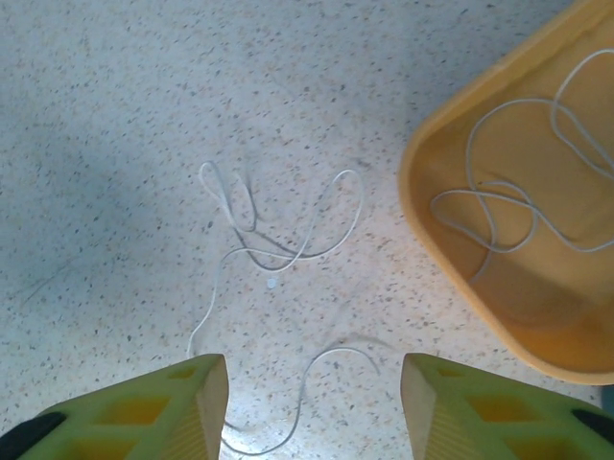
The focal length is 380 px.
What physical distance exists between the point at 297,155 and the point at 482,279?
0.153 m

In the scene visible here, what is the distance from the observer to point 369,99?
0.896ft

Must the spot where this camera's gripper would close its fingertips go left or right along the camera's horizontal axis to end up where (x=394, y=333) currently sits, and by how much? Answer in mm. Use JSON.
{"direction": "right", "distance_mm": 57}

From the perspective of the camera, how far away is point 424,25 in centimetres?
27.3

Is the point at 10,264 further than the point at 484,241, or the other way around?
the point at 10,264

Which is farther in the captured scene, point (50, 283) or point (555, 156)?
point (50, 283)

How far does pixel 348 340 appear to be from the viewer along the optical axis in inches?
10.16

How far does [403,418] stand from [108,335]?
22.1cm

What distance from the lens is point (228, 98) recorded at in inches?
11.34

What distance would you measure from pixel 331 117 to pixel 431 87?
7.4 centimetres

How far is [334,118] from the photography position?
0.903 feet

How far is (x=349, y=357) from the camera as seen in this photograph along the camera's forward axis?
0.842 ft

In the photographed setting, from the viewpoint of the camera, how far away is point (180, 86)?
0.295 m

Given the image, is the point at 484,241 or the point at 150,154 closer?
the point at 484,241

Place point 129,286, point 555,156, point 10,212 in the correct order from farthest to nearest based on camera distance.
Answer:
point 10,212 > point 129,286 > point 555,156

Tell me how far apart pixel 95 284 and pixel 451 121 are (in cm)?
28.0

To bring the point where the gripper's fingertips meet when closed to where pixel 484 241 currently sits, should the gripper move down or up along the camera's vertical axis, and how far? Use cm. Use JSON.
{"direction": "up", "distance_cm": 3.0}

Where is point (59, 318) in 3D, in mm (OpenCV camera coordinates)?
(-193, 66, 288)

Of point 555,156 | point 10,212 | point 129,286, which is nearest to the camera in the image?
point 555,156

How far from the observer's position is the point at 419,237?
0.196 metres

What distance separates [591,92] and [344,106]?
0.541ft

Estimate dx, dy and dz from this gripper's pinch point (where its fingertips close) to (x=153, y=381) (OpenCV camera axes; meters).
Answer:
(-0.033, -0.005, -0.017)

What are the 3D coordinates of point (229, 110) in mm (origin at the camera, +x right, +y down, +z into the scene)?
(-60, -94, 287)

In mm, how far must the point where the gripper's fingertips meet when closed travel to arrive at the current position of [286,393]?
184

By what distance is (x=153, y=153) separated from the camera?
0.292m

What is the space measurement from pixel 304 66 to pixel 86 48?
0.186m

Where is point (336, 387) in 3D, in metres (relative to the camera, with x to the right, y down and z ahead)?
(0.019, 0.105, 0.256)
